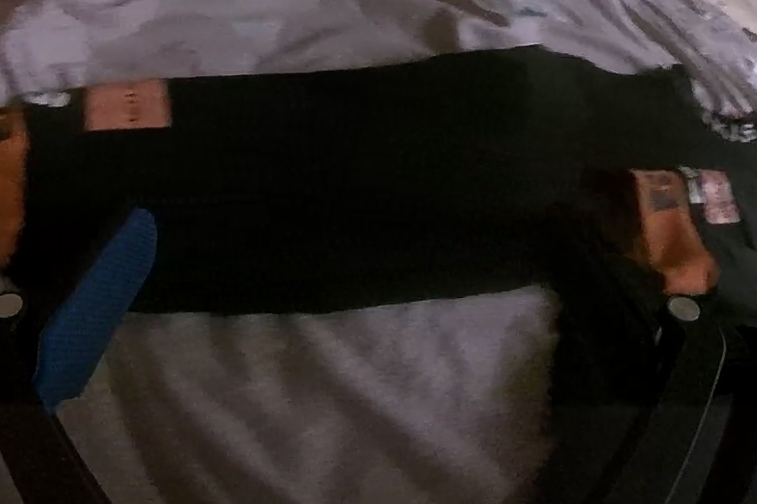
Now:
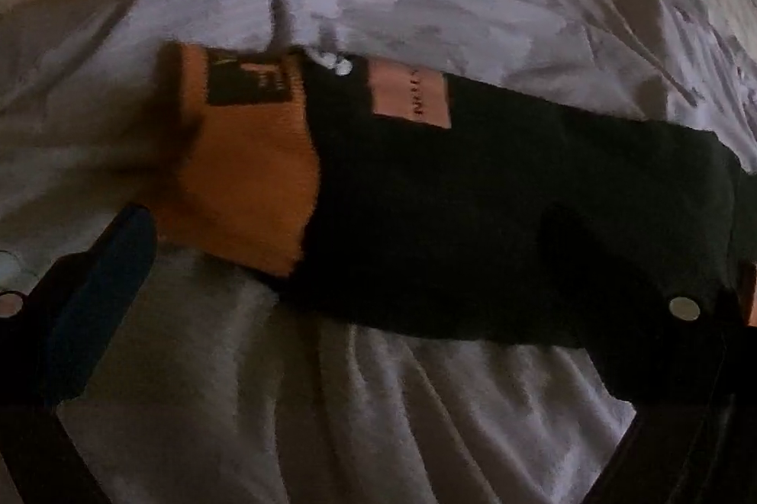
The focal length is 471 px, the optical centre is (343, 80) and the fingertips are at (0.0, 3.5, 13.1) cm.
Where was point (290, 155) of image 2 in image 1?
[8, 180]
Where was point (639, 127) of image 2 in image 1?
[414, 67]
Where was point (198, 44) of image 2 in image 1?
out of view
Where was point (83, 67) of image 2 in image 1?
out of view
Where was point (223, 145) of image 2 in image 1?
out of view
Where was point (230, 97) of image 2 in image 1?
out of view
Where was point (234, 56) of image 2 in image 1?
out of view
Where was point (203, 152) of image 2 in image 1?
out of view
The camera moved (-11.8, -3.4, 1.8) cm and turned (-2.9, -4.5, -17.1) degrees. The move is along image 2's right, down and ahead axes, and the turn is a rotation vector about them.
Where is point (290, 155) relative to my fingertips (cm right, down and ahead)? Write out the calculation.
Same point in image 1: (8, 180)
Lens distortion: too large to triangulate
Estimated depth ≈ 15.5 cm
Right of the camera = (x - centre x) × depth / focal length = (290 - 343) × 15.5 / 471 = -1.7 cm
Down from the camera = (y - centre y) × depth / focal length = (155 - 80) × 15.5 / 471 = 2.5 cm
Offset = (right, down, depth) - fingertips = (-1.7, 2.5, 15.5) - (0.0, 3.5, 13.1) = (-1.7, -1.0, 2.4) cm
Would the fingertips close on that exact spot? no
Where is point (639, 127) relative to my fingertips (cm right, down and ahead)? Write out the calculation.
Same point in image 1: (414, 67)
Lens distortion: too large to triangulate
Estimated depth ≈ 25.0 cm
Right of the camera ≈ 18.4 cm
Down from the camera ≈ 3.0 cm
Offset = (right, down, depth) - fingertips = (18.4, 3.0, 25.0) - (0.0, 3.5, 13.1) = (18.4, -0.5, 11.9) cm
Would the fingertips close on that exact spot? no
